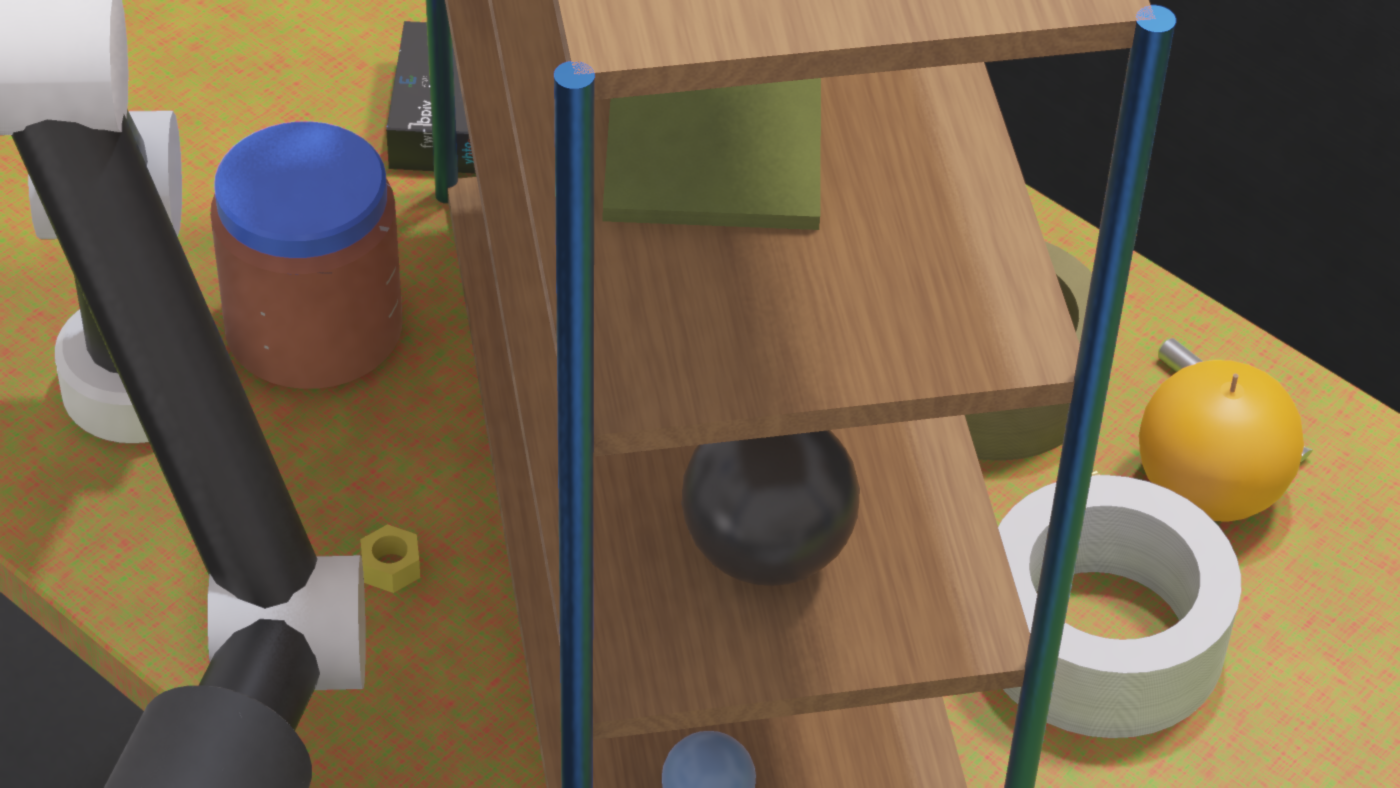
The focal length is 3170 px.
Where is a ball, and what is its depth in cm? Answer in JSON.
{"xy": [771, 505], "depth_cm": 118.2}
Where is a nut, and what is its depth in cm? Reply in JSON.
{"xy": [387, 545], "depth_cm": 145.4}
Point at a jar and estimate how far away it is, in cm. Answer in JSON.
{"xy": [307, 255], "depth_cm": 145.5}
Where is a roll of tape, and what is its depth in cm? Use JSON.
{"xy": [1151, 556], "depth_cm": 144.3}
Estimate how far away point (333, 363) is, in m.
1.508
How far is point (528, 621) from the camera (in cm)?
142.2
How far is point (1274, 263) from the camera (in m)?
2.080
